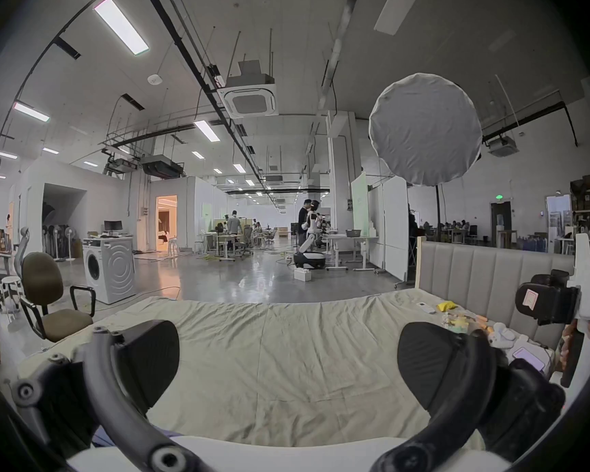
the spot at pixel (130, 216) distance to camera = 551 centimeters
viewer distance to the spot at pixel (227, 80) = 250 centimeters
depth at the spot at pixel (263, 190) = 746 centimeters
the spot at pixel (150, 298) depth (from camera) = 107 centimeters
